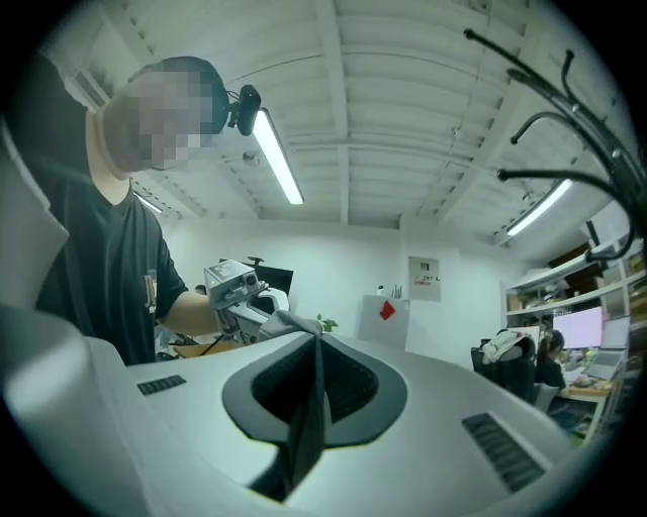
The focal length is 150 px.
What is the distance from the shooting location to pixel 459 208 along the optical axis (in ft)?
5.585

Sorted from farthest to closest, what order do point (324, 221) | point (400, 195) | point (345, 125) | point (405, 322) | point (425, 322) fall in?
point (324, 221)
point (400, 195)
point (425, 322)
point (405, 322)
point (345, 125)

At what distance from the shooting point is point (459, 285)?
1.673m

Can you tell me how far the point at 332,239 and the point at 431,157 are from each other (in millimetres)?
1692

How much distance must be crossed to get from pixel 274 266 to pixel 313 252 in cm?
65.7

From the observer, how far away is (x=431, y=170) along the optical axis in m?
1.365

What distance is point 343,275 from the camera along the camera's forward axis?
214.8cm

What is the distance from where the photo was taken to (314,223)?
2529 mm

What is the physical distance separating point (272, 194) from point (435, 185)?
2309mm

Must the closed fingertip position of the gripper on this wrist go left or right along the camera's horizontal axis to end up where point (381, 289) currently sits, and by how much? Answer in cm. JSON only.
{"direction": "right", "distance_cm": 65.2}

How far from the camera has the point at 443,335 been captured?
4.896 ft

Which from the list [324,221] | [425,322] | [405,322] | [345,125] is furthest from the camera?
[324,221]

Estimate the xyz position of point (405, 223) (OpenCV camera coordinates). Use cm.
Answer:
(122.5, -49.3, 207.4)

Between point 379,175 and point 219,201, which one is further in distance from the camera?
point 219,201

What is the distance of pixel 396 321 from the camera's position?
1355 millimetres

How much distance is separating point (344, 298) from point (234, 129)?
2.485 metres

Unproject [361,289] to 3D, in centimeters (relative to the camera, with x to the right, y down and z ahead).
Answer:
(52.8, 44.4, 203.9)

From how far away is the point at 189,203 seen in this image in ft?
8.397

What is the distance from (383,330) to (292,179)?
1.759 meters

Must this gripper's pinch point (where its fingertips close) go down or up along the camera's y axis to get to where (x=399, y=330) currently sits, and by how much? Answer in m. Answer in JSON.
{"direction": "down", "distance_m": 0.669}

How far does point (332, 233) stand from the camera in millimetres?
2414

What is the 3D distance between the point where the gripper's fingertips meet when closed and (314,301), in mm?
2053

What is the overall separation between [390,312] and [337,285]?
870 mm

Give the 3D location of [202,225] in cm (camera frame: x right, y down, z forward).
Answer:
(-272.0, -71.1, 291.9)

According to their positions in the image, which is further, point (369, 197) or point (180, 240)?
point (180, 240)

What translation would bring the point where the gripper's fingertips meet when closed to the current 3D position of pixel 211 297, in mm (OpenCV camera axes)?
(-174, 13, 107)

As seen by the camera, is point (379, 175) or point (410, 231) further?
point (410, 231)
